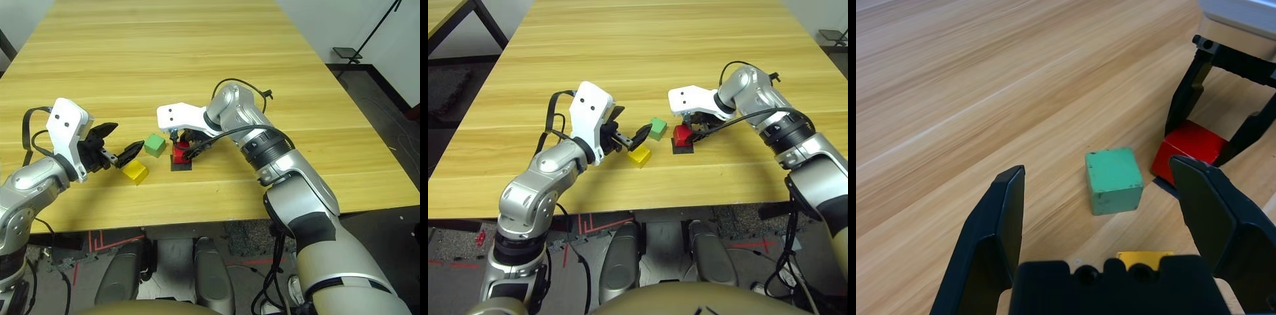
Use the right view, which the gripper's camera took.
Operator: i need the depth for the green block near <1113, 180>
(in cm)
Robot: 20.2 cm
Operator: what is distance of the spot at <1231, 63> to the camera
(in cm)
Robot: 18.4 cm
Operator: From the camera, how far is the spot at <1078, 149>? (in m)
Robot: 0.274 m
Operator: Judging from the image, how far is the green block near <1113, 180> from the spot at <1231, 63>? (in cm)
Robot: 11.9 cm
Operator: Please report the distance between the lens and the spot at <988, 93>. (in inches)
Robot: 13.5 in
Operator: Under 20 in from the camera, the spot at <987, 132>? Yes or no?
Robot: Yes
